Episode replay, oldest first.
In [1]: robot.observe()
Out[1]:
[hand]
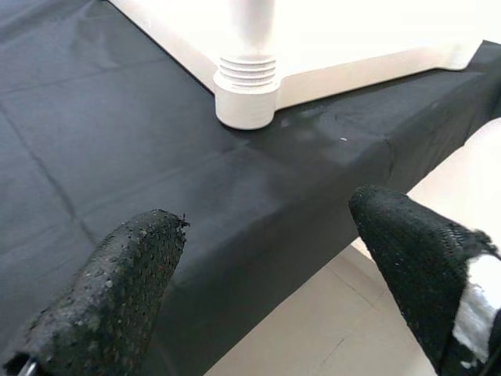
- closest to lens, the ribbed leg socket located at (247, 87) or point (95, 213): point (95, 213)
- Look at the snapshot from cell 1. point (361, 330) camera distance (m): 0.828
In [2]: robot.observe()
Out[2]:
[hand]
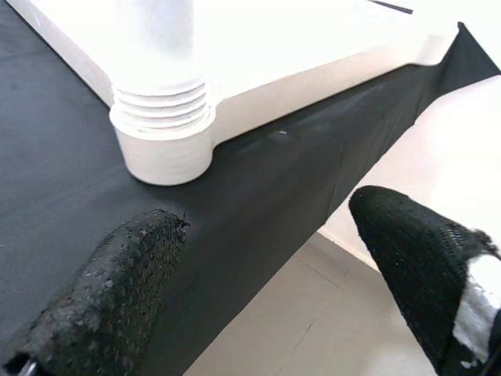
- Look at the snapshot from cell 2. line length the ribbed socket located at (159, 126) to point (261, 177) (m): 0.076
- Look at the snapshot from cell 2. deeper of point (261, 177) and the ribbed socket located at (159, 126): point (261, 177)
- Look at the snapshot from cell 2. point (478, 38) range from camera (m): 0.510
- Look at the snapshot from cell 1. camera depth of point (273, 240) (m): 0.218
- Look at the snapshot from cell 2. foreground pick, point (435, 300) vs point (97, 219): point (435, 300)
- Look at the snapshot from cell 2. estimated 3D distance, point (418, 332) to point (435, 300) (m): 0.012
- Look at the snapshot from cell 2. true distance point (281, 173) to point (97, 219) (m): 0.117
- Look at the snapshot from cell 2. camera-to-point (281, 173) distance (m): 0.219
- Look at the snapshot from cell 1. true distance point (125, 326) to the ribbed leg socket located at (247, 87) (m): 0.221
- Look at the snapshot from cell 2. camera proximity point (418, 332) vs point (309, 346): point (418, 332)
